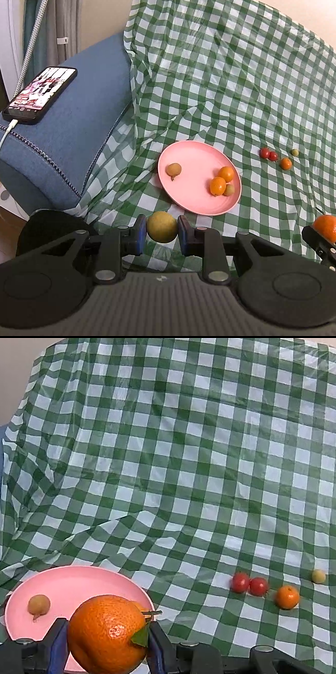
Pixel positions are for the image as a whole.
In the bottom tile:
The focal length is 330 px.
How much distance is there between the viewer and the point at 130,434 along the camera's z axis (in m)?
0.742

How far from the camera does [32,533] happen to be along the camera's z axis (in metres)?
0.578

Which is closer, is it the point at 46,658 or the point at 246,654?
the point at 46,658

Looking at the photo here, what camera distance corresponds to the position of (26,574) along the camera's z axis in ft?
1.616

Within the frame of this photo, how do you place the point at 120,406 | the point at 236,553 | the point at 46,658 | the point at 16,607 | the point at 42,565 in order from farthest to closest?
the point at 120,406
the point at 236,553
the point at 42,565
the point at 16,607
the point at 46,658

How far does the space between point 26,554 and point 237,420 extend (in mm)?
517

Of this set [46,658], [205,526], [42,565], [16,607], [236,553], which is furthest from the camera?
[205,526]

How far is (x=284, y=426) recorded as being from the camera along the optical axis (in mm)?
714

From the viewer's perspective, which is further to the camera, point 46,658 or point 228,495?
point 228,495

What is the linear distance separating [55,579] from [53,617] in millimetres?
69

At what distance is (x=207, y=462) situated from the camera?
716 mm

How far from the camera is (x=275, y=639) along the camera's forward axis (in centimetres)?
44.3

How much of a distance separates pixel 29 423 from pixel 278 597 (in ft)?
1.984

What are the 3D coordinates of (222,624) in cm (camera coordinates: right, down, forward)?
(8.3, 16.8, 46.3)

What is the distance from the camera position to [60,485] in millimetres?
694

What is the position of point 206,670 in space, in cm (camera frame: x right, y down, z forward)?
(1.1, 4.2, 8.0)

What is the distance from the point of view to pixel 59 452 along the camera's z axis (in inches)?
27.70

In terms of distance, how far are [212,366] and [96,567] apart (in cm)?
52.4

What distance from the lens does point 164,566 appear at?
0.570m

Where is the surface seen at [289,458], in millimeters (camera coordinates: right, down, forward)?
(268, -107, 703)

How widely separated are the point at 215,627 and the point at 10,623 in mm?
281

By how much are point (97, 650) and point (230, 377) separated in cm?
72.5

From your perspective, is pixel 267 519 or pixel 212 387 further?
pixel 212 387
